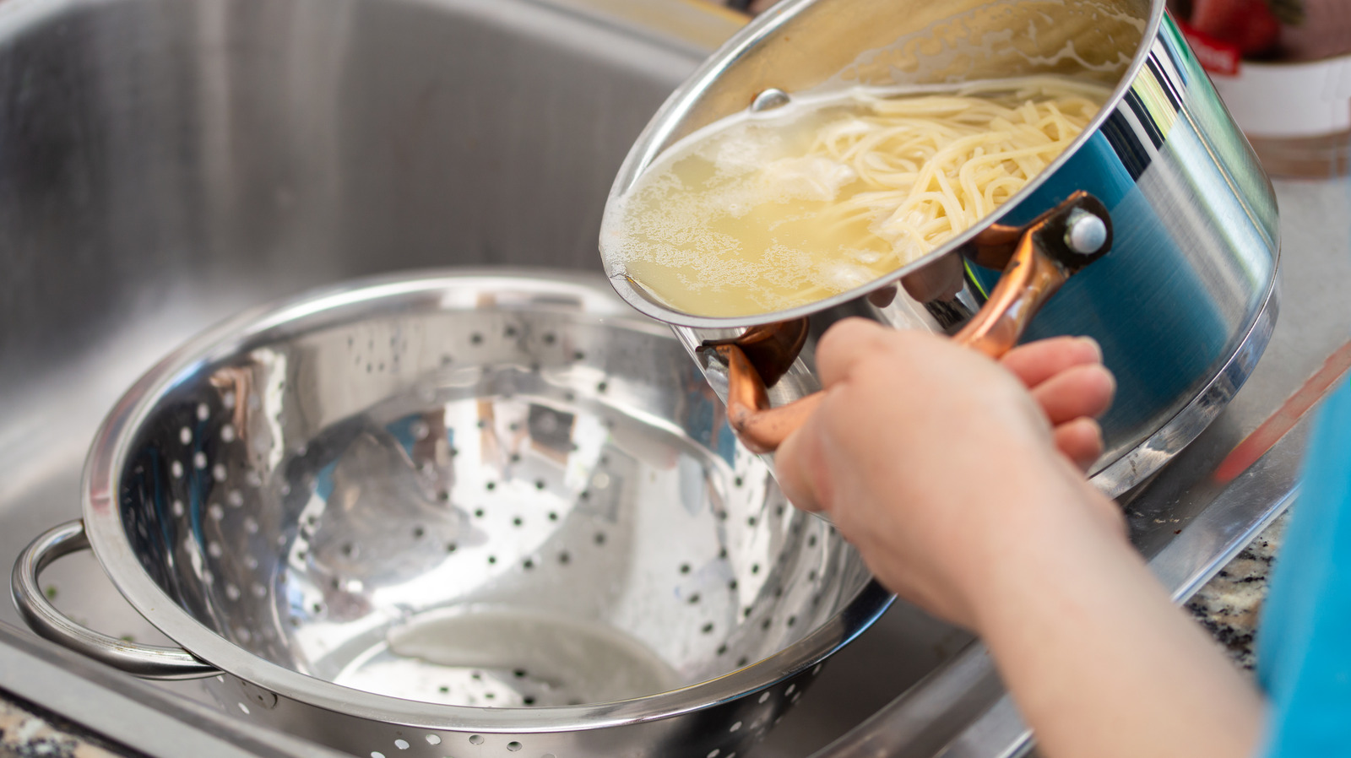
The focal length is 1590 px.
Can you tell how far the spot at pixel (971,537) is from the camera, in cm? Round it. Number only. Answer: 31
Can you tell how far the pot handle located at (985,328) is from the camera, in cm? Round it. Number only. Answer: 35
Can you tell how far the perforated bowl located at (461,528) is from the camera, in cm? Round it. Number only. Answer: 58
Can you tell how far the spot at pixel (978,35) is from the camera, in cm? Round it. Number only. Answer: 48
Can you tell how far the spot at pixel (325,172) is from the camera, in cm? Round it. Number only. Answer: 75
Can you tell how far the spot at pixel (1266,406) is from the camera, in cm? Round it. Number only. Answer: 49
